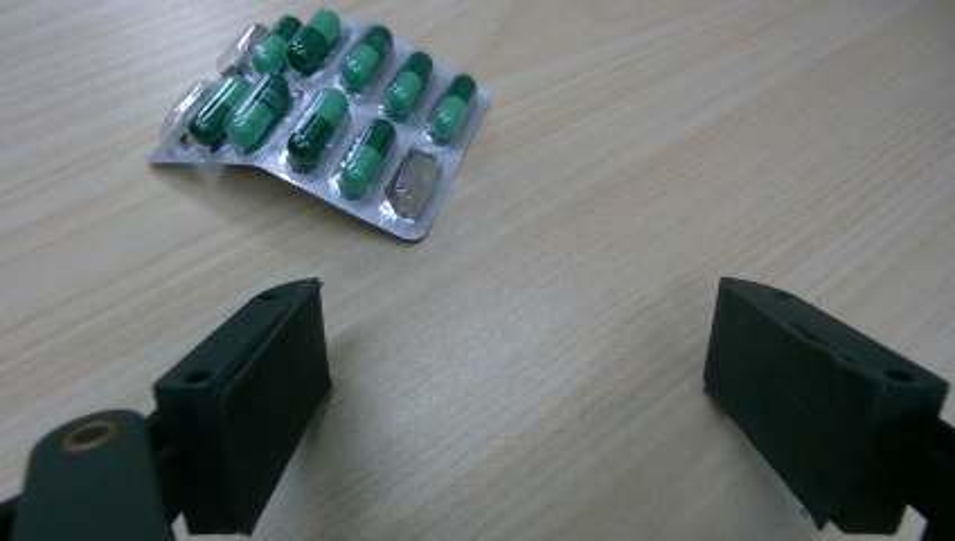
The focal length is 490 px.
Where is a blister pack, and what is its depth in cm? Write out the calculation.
Pixel: (332, 107)
Opposite edges: (216, 78), (462, 153)
Size in the image = √((462 - 216)² + (153 - 78)²) = 257 px
Physical size ≈ 6.6 cm
Depth = focal length · physical size / size in the image = 490 · 6.6 / 257 = 12.6 cm
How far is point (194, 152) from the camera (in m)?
0.125
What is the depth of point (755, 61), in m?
0.156
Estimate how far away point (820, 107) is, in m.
0.147
